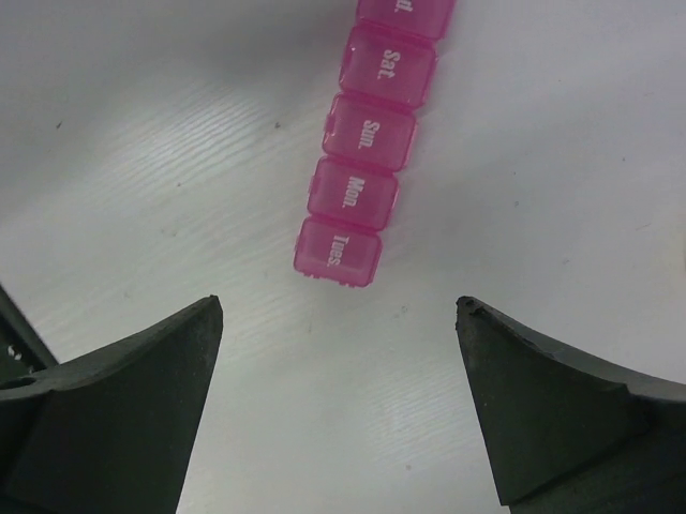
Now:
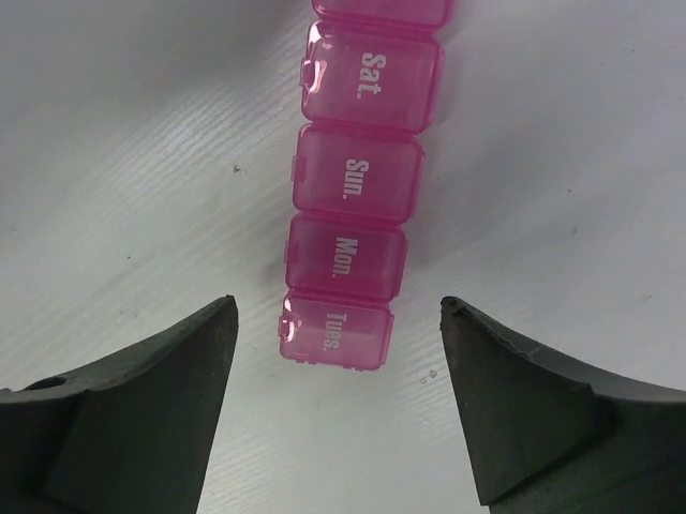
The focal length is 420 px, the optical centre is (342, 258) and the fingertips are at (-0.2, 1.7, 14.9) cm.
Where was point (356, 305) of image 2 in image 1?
[356, 232]
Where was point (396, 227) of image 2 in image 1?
[392, 174]
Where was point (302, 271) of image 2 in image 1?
[320, 201]
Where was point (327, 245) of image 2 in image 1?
[342, 182]
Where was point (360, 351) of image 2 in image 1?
[355, 270]
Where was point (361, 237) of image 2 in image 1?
[367, 178]
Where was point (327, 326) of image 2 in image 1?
[333, 246]
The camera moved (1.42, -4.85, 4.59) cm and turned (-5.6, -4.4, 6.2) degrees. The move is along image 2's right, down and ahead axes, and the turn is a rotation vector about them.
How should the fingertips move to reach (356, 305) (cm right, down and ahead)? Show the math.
Same point in image 1: (356, 232)
Lens distortion: small
With the camera's turn undone = (356, 232) rotated by (5.6, 4.4, -6.2) degrees = (384, 187)
Disparity in y = 187 − 305 = -118 px
Pixels from centre = 187 − 258 = -71 px
Depth = (focal length × move down − pixels from centre × move ahead) / disparity = (420 × (-4.85) − (-71) × 4.59) / (-118) = (-2037 − (-325.89)) / (-118) = -1711.11 / (-118) = 14.5 cm
Right of the camera = (x − centre x) × depth / focal length = (356 − 342) × 14.5 / 420 = 0.5 cm
Down from the camera = (y − centre y) × depth / focal length = (305 − 258) × 14.5 / 420 = 1.6 cm
Offset = (right, down, depth) − fingertips = (0.5, 1.6, 14.5) − (-0.2, 1.7, 14.9) = (0.7, -0.1, -0.4) cm
Would the fingertips close on that exact spot? yes
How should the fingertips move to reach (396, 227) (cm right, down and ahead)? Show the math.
Same point in image 1: (392, 174)
Lens distortion: small
With the camera's turn undone = (392, 174) rotated by (5.6, 4.4, -6.2) degrees = (415, 122)
Disparity in y = 122 − 227 = -105 px
Pixels from centre = 122 − 258 = -136 px
Depth = (focal length × move down − pixels from centre × move ahead) / disparity = (420 × (-4.85) − (-136) × 4.59) / (-105) = (-2037 − (-624.24)) / (-105) = -1412.76 / (-105) = 13.5 cm
Right of the camera = (x − centre x) × depth / focal length = (396 − 342) × 13.5 / 420 = 1.7 cm
Down from the camera = (y − centre y) × depth / focal length = (227 − 258) × 13.5 / 420 = -1.0 cm
Offset = (right, down, depth) − fingertips = (1.7, -1.0, 13.5) − (-0.2, 1.7, 14.9) = (1.9, -2.7, -1.4) cm
Would the fingertips close on that exact spot? no
